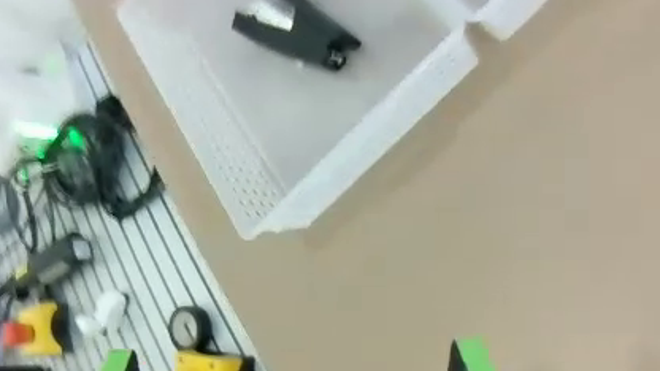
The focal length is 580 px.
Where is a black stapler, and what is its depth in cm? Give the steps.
Pixel: (297, 32)
Opposite edges: (280, 52), (310, 3)
Apparent span = sqrt((310 - 280)**2 + (52 - 3)**2) = 57 px
True span ~ 4.7 cm
Depth = focal length * true span / apparent span = 580 * 4.7 / 57 = 47.8 cm
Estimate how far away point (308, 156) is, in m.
0.476
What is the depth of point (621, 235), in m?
0.328
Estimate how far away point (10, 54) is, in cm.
182.2
